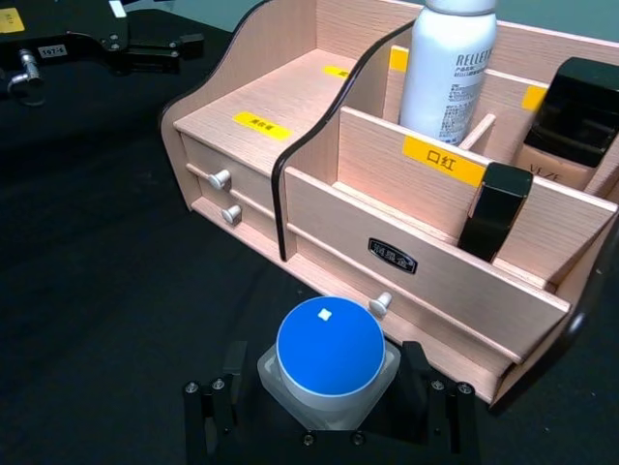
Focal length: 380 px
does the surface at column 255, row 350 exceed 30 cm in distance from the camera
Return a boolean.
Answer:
False
